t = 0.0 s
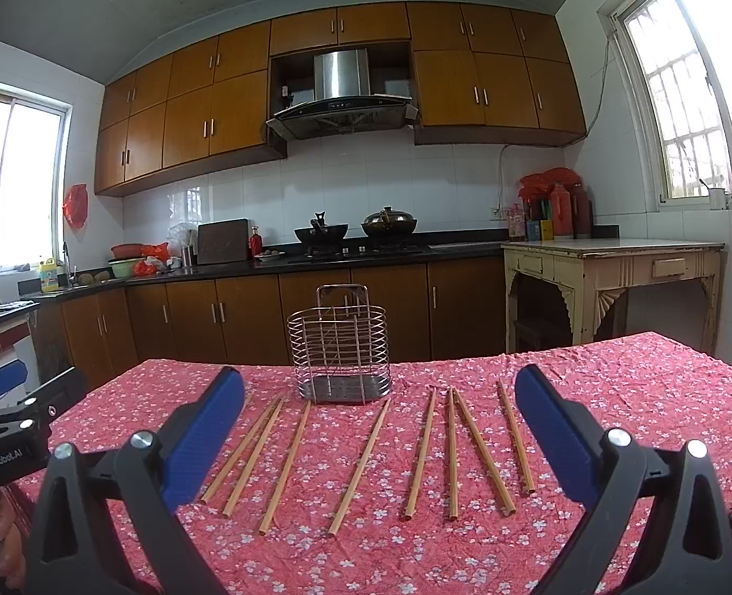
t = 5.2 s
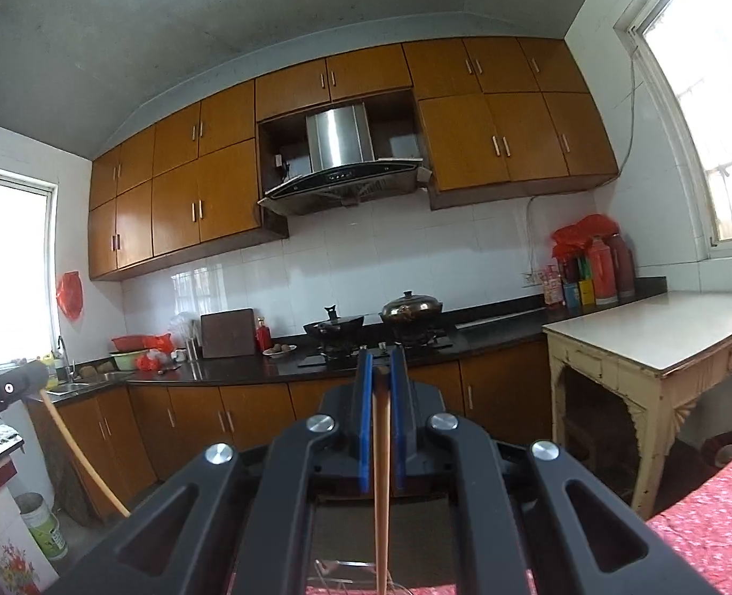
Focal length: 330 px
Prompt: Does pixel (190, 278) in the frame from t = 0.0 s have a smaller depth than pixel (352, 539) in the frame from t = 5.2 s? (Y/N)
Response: N

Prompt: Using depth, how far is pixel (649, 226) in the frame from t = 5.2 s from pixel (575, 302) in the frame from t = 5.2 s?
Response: around 0.61 m

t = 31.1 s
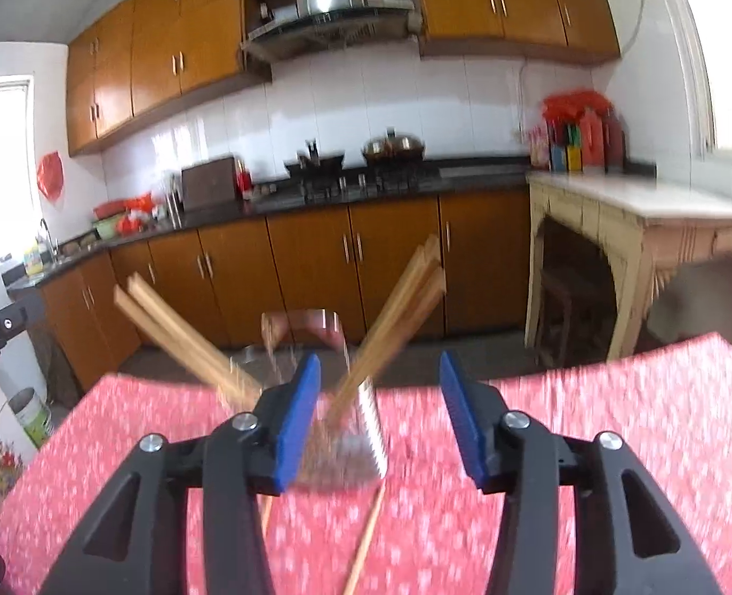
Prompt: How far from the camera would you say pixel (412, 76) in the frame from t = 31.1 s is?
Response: around 1.50 m

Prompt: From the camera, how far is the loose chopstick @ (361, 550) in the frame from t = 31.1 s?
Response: around 0.23 m

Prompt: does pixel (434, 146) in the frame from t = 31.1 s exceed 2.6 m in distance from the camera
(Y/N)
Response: N

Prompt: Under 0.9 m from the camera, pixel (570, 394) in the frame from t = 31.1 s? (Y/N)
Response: Y

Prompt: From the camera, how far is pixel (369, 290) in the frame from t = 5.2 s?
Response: around 1.89 m

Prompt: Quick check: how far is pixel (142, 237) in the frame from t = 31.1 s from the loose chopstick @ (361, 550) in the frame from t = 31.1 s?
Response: around 1.80 m

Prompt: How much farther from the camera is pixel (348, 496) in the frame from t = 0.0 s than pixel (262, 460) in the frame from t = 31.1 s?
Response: 0.20 m

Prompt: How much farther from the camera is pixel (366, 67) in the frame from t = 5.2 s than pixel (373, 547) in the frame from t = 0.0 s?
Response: 1.27 m

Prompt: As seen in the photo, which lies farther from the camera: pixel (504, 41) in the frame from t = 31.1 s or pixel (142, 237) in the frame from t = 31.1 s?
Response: pixel (142, 237) in the frame from t = 31.1 s

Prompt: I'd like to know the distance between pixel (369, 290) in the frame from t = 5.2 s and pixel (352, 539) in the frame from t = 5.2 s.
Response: around 1.33 m

